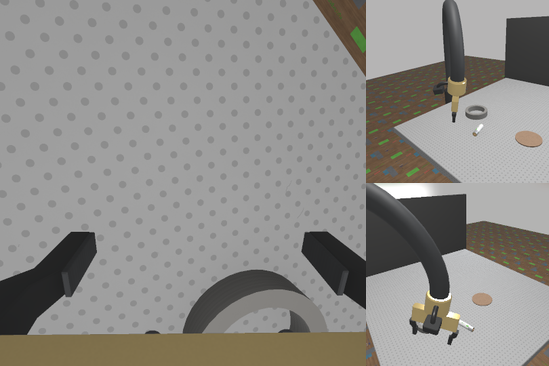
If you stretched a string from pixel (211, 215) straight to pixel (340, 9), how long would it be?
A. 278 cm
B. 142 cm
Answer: B
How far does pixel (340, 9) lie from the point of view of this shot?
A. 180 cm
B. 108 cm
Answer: B
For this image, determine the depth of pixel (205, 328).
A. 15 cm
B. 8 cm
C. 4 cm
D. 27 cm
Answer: A
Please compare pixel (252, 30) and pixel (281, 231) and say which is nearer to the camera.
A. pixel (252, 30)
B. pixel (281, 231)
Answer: A
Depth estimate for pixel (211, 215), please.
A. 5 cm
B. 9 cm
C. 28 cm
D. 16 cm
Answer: D
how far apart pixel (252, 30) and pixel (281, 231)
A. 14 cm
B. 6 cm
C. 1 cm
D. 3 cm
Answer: A
